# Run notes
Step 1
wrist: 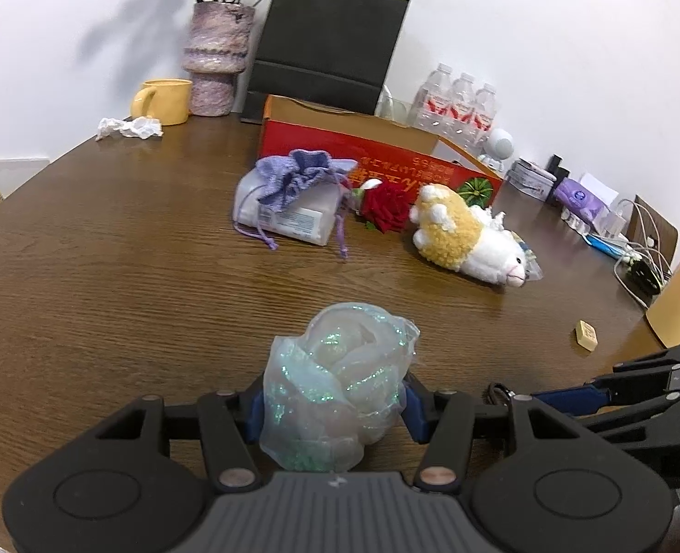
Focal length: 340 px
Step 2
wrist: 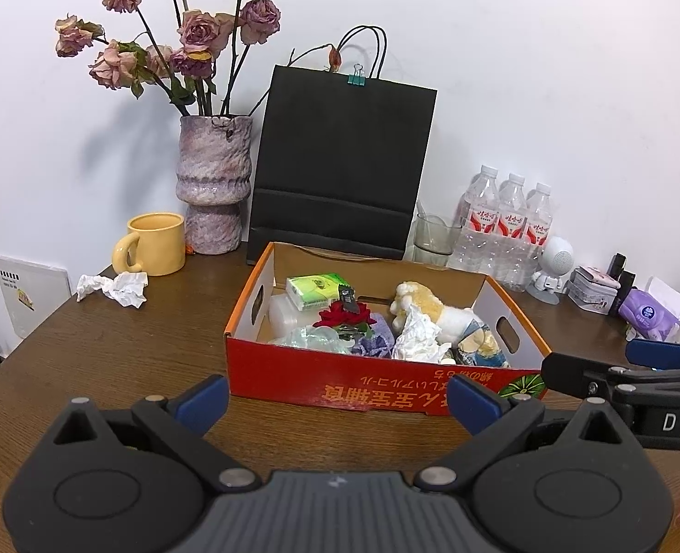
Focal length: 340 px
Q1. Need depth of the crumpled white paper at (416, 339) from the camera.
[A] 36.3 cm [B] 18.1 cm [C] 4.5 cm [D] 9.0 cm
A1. A

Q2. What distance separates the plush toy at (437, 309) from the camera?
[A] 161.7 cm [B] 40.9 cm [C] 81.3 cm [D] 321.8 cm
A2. B

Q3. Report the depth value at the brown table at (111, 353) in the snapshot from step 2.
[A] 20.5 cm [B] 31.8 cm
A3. B

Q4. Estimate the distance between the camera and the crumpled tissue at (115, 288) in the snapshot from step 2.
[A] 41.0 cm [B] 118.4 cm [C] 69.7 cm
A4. A

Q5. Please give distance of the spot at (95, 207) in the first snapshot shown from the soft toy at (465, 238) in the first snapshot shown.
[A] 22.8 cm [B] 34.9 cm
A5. B

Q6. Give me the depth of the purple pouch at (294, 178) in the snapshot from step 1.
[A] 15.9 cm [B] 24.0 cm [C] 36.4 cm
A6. B

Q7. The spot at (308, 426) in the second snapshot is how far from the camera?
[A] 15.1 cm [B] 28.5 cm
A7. B

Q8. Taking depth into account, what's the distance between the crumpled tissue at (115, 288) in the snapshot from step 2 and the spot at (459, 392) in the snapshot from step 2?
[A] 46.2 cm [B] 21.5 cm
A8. A

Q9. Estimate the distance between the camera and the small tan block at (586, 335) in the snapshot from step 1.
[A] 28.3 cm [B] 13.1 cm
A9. A

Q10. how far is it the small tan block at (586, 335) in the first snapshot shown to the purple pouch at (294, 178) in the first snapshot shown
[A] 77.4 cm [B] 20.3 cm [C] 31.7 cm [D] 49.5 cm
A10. C

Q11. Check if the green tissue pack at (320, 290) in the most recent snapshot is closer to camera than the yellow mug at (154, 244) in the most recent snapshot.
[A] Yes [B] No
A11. A

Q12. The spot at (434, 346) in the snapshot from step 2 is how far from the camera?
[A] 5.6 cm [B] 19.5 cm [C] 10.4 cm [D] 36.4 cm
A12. D

